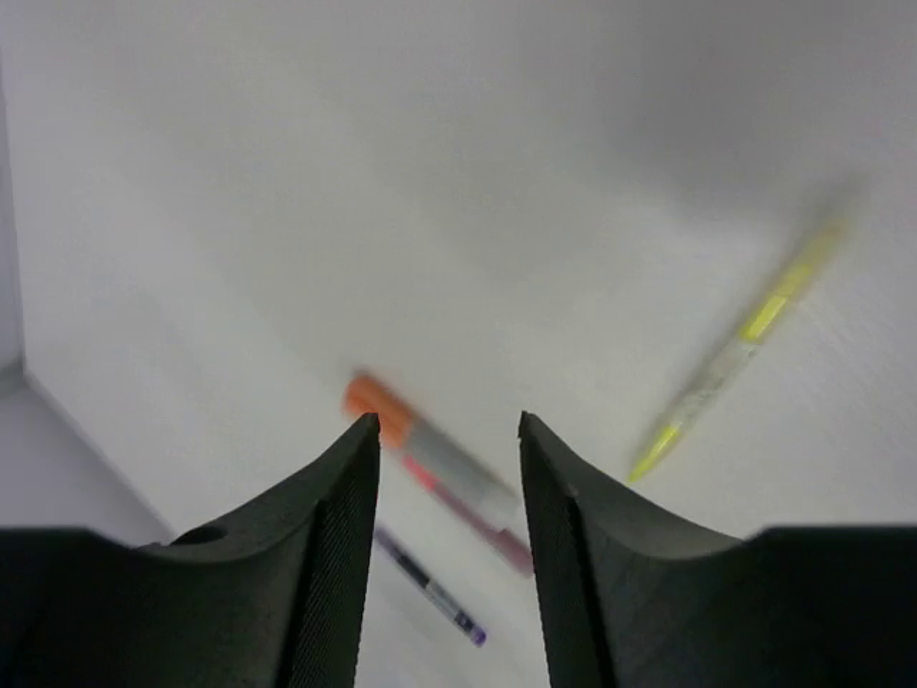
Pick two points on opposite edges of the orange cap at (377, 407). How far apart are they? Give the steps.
Actual size: about 4.4 cm
Edge pixels: (349, 383), (407, 434)
Size in pixels = sqrt((407 - 349)^2 + (434 - 383)^2) = 77 px
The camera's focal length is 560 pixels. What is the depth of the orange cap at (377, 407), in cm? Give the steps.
Distance = focal length * actual size / size in pixels = 560 * 4.4 / 77 = 32.0 cm
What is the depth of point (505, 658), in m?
0.410
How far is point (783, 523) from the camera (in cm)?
22.5
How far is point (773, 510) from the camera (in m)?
0.226
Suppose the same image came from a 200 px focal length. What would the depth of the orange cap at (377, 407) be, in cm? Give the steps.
Distance = focal length * actual size / size in pixels = 200 * 4.4 / 77 = 11.4 cm
